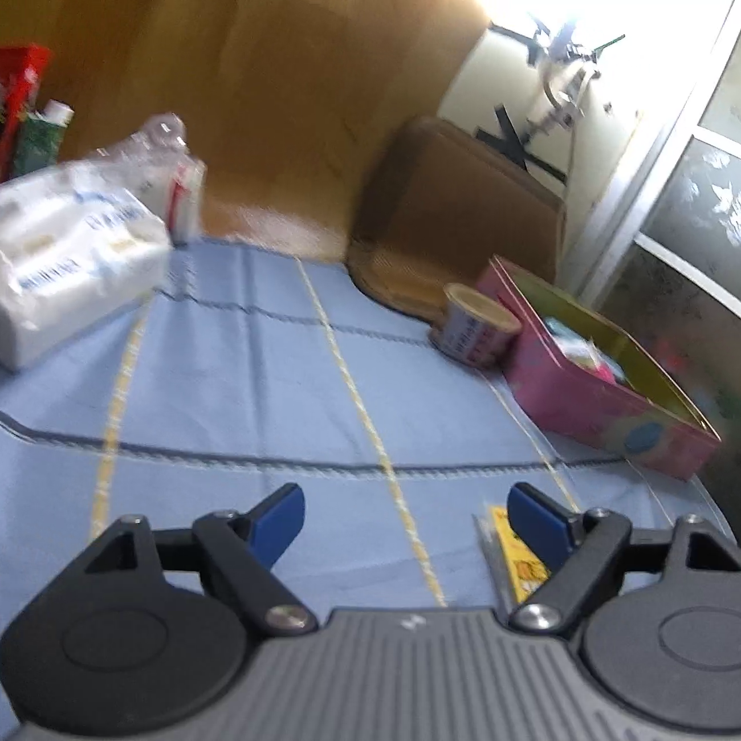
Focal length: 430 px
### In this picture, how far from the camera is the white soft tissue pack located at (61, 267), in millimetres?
It's 174 mm away.

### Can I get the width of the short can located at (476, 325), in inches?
Looks like 2.9 in.

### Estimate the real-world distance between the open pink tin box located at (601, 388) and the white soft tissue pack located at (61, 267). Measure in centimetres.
Straight line: 42.3 cm.

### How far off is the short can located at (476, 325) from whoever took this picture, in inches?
I'd estimate 16.0 in.

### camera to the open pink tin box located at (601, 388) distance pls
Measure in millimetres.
The camera is 360 mm from the open pink tin box located at (601, 388).

